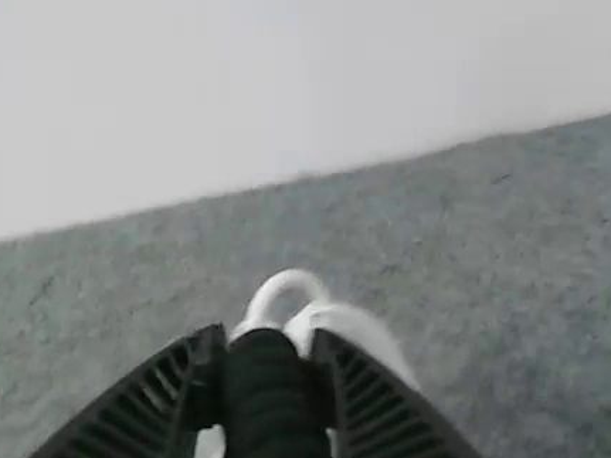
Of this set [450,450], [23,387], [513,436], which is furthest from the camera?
[23,387]

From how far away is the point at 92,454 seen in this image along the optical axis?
9.1 cm

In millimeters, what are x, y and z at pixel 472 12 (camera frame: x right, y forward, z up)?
(105, 403, 136)

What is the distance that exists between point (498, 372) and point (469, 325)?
0.03 meters

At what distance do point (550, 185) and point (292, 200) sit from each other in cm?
17.4

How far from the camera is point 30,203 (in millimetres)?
478

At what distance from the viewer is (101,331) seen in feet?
1.34

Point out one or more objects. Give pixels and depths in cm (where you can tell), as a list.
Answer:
- pale wall (247,19): 39.7 cm
- white ring (281,298)

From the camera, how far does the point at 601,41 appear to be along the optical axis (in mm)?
422

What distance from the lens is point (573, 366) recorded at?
31.6 centimetres

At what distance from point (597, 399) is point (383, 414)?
0.791 ft

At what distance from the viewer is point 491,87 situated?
43.9 cm

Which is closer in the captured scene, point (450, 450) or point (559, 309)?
point (450, 450)

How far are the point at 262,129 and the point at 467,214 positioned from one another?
0.15m

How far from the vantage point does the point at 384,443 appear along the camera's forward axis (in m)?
0.09

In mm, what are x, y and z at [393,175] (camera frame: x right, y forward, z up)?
(63, 461, 39)

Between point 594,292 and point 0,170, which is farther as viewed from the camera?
point 0,170

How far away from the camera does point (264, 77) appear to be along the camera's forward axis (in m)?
0.42
